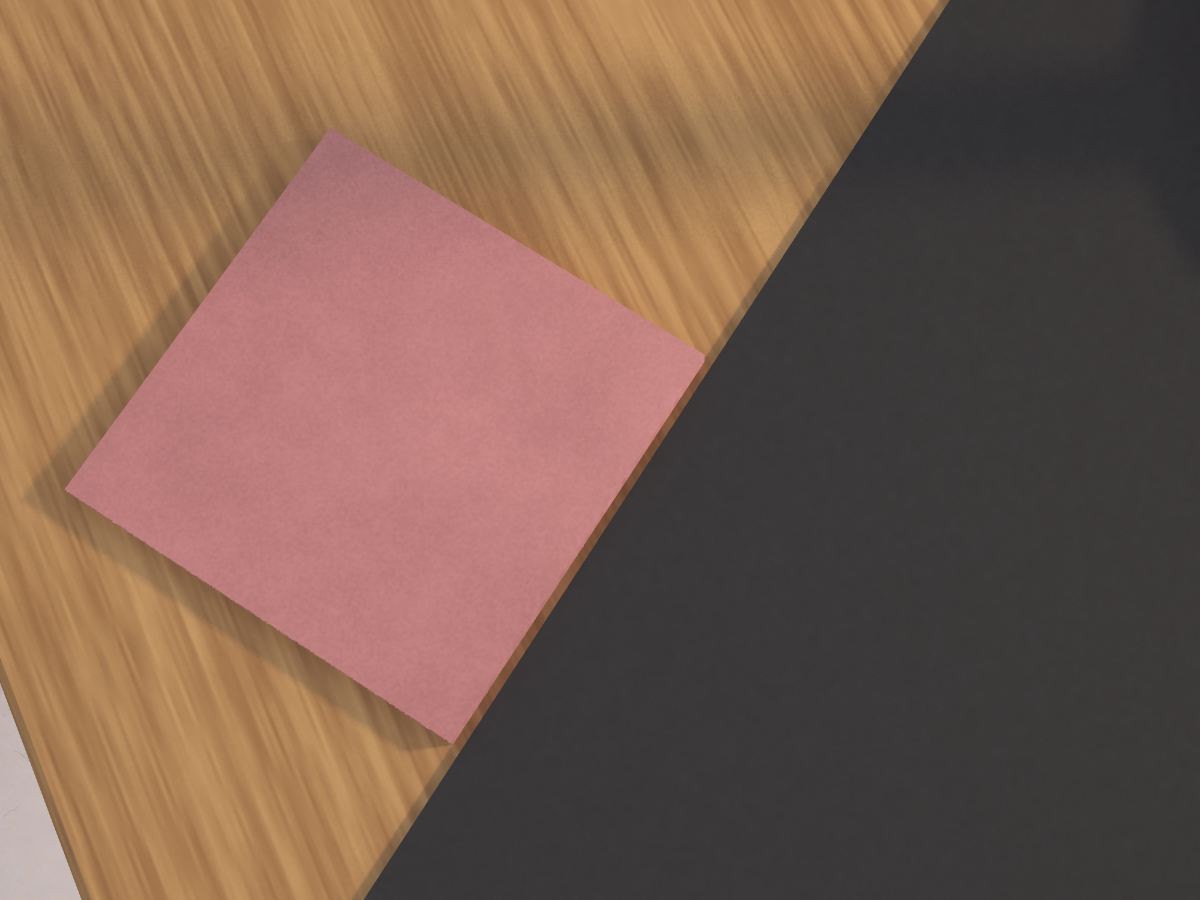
Operator: Would the tile located at x=388, y=432 make it through a 4.2cm-wide passage?
Robot: no
